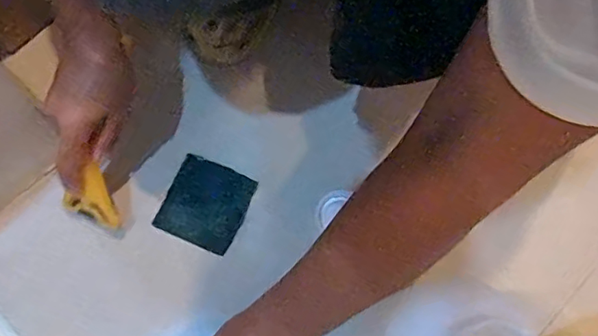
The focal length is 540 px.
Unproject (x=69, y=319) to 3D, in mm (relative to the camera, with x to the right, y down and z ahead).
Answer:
(-204, 135, 476)

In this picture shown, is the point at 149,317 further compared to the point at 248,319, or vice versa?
the point at 149,317

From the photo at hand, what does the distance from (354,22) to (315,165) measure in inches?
7.62

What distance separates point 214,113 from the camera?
52.7 centimetres

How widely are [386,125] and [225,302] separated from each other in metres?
0.224

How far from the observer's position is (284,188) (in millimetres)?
515

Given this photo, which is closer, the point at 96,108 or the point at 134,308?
the point at 96,108

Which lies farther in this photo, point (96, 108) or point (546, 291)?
point (546, 291)

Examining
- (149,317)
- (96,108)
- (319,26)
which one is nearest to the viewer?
(96,108)

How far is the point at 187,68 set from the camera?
532 millimetres

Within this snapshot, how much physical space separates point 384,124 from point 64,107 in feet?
0.929

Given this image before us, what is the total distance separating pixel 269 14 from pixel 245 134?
0.119 m

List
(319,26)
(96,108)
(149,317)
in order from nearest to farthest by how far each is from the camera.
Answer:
(96,108), (149,317), (319,26)

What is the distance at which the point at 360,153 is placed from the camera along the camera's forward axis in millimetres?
516

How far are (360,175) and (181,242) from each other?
0.179 metres

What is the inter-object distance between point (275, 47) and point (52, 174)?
248 mm

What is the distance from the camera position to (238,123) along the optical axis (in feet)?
1.730

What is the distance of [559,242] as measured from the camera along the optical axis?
0.514 metres

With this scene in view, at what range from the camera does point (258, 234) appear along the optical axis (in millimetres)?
502

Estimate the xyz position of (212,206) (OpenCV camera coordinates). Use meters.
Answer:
(-0.082, 0.036, 0.509)

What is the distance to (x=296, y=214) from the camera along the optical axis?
50.7 cm

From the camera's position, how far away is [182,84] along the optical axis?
532mm

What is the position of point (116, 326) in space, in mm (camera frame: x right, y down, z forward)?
(-160, 139, 471)
